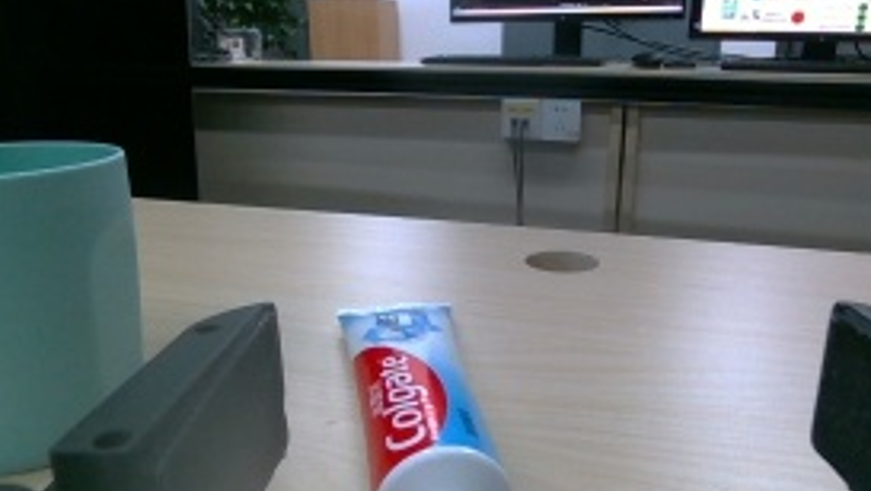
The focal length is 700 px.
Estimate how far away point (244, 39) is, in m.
1.88
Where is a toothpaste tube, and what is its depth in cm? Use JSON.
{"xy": [438, 476], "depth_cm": 17.8}
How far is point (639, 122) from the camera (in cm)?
146.3
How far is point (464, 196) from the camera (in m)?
1.58
